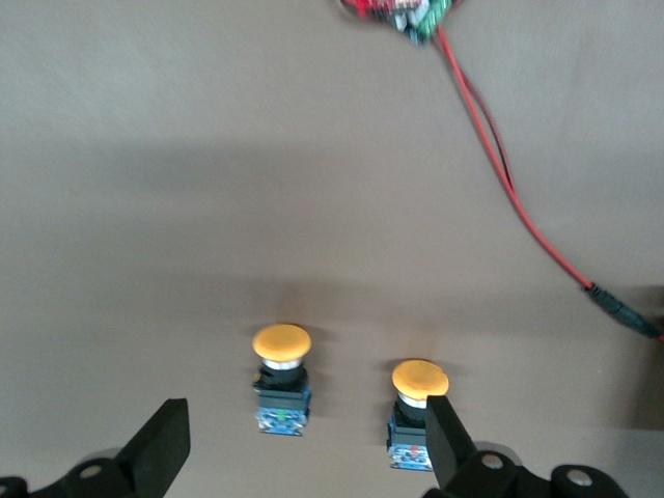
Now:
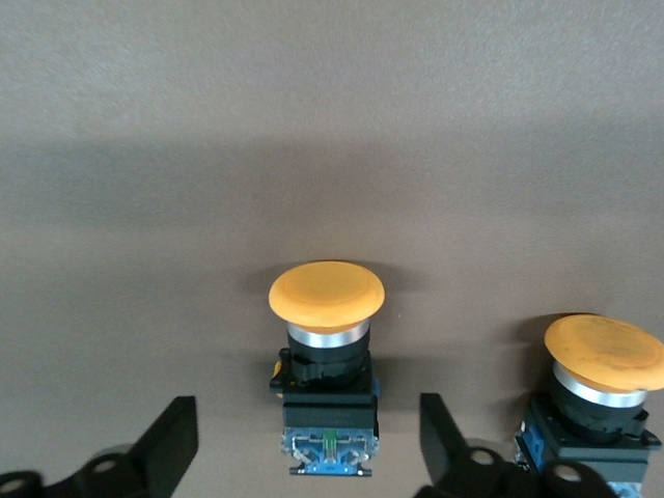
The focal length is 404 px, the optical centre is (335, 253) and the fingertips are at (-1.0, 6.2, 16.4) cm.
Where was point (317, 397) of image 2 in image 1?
[275, 392]
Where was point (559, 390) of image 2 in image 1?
[398, 398]
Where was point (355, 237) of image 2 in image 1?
[300, 313]
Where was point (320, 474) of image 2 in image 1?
[275, 433]
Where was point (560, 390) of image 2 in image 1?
[399, 398]
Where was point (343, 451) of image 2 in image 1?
[288, 422]
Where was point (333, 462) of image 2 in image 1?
[282, 427]
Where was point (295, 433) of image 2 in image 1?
[263, 410]
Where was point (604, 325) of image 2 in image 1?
[424, 366]
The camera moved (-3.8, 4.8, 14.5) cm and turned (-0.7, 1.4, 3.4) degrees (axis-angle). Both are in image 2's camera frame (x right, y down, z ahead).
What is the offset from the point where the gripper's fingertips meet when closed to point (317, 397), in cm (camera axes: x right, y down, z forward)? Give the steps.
Same point in image 1: (275, 392)
Lens distortion: small
Corrected for the turn = (275, 392) rotated by (0.7, -1.4, -3.4) degrees = (273, 391)
Disparity in x = 273 - 317 = -44 px
Pixels from centre = 273 - 335 = -62 px
Depth = (focal length * move right - pixels from centre * move ahead) / disparity = (404 * (-3.8) - (-62) * 14.5) / (-44) = (-1535.2 - (-899)) / (-44) = -636.2 / (-44) = 14.5 cm
Right of the camera = (x - centre x) * depth / focal length = (317 - 335) * 14.5 / 404 = -0.6 cm
Down from the camera = (y - centre y) * depth / focal length = (397 - 253) * 14.5 / 404 = 5.2 cm
From the fingertips = (right, down, depth) - fingertips = (-0.6, 5.2, 14.5) - (-1.0, 6.2, 16.4) = (0.4, -1.0, -1.9) cm
Would the fingertips close on that exact spot? maybe
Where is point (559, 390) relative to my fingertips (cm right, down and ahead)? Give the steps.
Same point in image 1: (398, 398)
Lens distortion: small
Corrected for the turn = (398, 398) rotated by (0.7, -1.4, -3.4) degrees = (396, 388)
Disparity in x = 396 - 559 = -163 px
Pixels from centre = 396 - 335 = 61 px
Depth = (focal length * move right - pixels from centre * move ahead) / disparity = (404 * (-3.8) - 61 * 14.5) / (-163) = (-1535.2 - 884.5) / (-163) = -2419.7 / (-163) = 14.8 cm
Right of the camera = (x - centre x) * depth / focal length = (559 - 335) * 14.8 / 404 = 8.2 cm
Down from the camera = (y - centre y) * depth / focal length = (390 - 253) * 14.8 / 404 = 5.0 cm
From the fingertips = (right, down, depth) - fingertips = (8.2, 5.0, 14.8) - (-1.0, 6.2, 16.4) = (9.2, -1.2, -1.6) cm
Would the fingertips close on that exact spot? no
